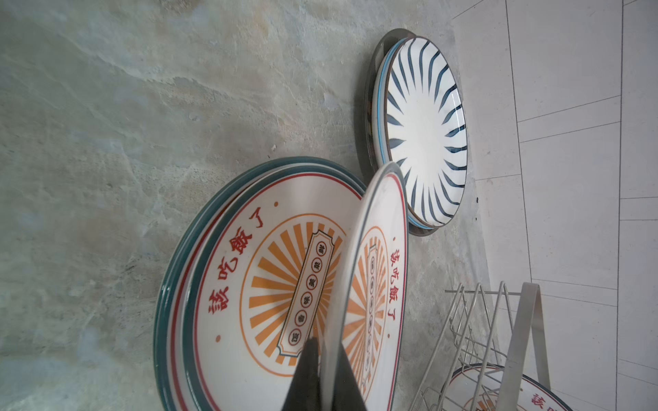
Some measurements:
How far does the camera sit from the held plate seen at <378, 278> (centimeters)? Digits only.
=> 17
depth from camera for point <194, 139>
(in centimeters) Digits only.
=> 14
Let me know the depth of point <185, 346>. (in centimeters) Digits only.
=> 11
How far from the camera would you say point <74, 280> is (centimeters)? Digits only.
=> 10
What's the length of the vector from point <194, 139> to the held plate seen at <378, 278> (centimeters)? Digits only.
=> 15
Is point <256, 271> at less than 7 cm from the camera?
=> no
